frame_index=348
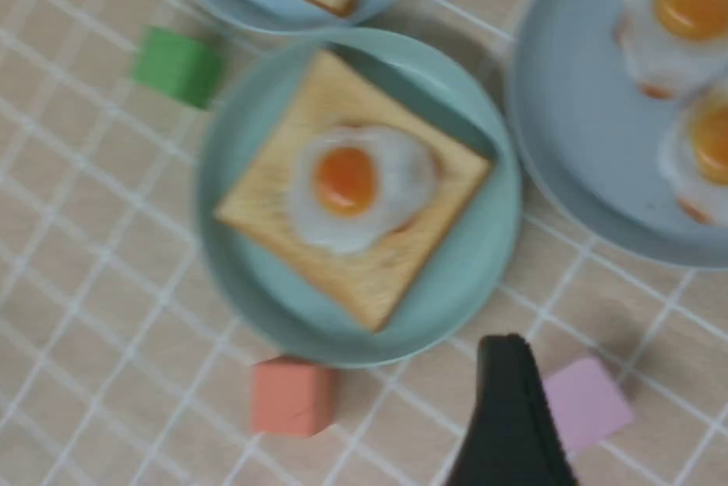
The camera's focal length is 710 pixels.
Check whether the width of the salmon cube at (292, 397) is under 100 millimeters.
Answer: Yes
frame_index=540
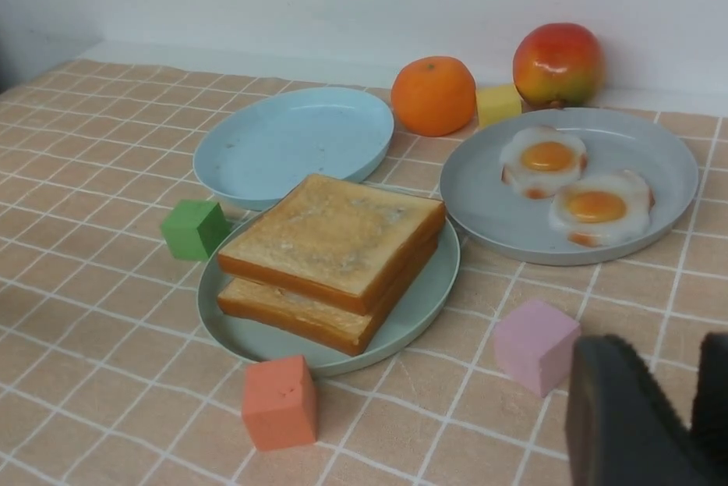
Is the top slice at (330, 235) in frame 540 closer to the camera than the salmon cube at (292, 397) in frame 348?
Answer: No
